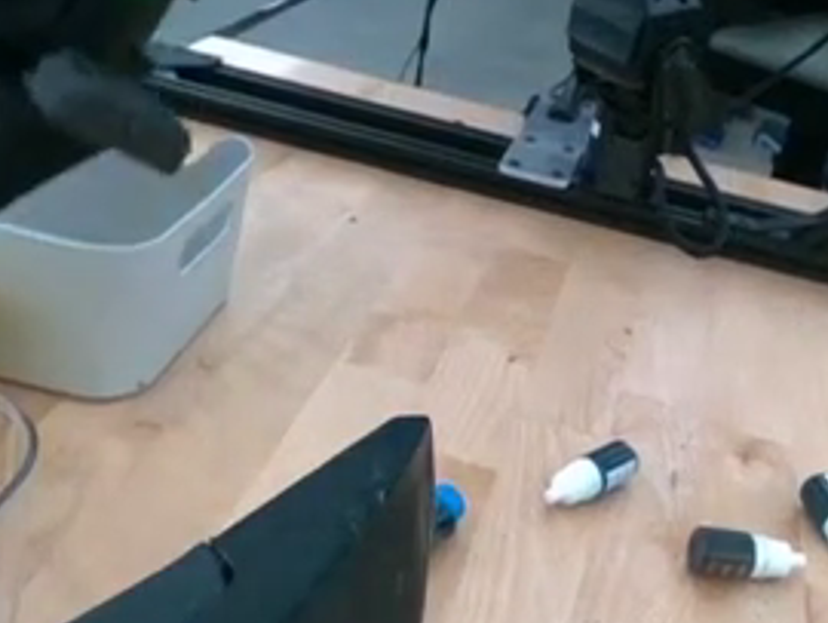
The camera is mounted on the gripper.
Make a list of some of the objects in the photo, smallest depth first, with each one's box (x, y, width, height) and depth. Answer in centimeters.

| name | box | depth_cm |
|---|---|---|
| small black white bottle | [687, 525, 120, 55] | 41.1 |
| small black white bottle | [543, 439, 95, 67] | 44.6 |

